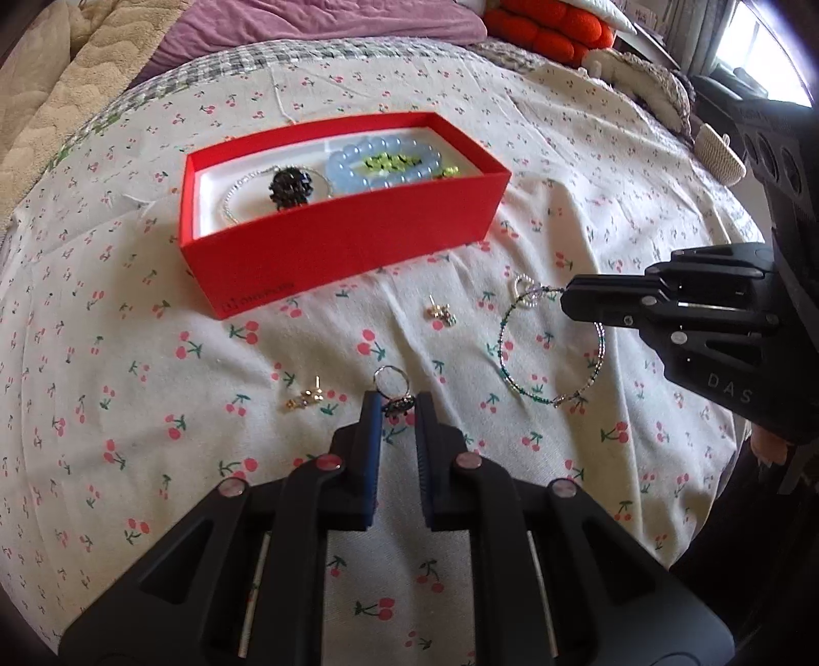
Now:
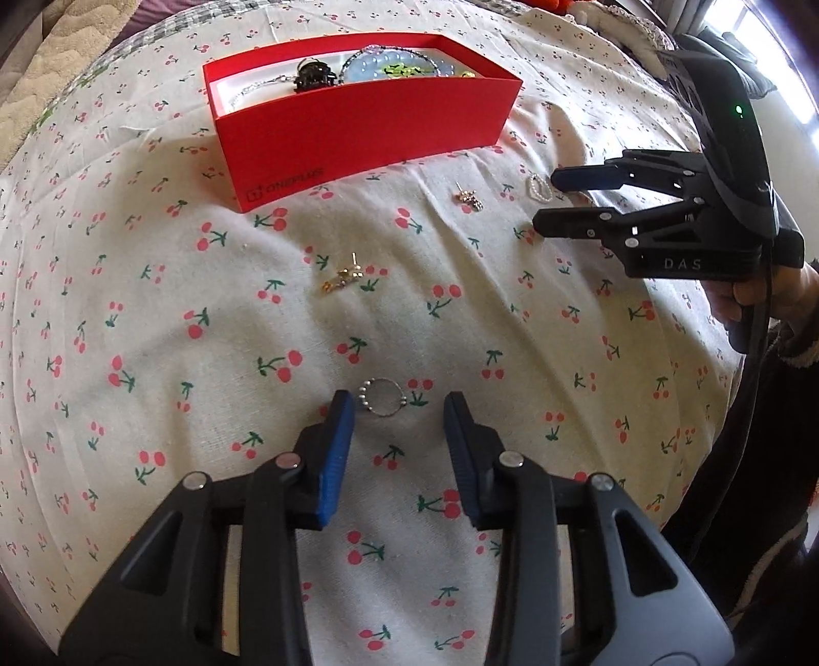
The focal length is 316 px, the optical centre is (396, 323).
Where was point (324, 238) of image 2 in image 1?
[291, 359]
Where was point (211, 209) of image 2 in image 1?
[189, 317]
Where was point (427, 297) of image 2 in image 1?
hidden
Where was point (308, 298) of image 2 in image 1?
[273, 412]
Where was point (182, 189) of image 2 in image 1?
[167, 287]
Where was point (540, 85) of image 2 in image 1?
[546, 156]
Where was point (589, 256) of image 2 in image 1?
[571, 369]
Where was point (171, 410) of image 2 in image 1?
[154, 494]
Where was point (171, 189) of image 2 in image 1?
[158, 284]
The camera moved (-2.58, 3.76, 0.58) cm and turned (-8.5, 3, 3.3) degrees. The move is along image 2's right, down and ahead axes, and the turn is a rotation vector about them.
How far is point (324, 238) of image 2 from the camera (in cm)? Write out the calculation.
Match in image 1: (291, 359)
Lens distortion: small
Corrected for the turn = (291, 359) rotated by (8.5, -3, -3.3) degrees = (274, 319)
Shift in y = 319 - 238 = 81 px
Pixels from centre = 319 - 323 = -4 px
Depth = (focal length * move down - pixels from centre * move ahead) / shift = (316 * 3.76 - (-4) * 0.58) / 81 = (1188.16 - (-2.32)) / 81 = 1190.48 / 81 = 14.7 cm
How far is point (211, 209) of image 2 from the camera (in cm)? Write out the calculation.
Match in image 1: (189, 317)
Lens distortion: too large to triangulate
Depth by eye ≈ 12.7 cm
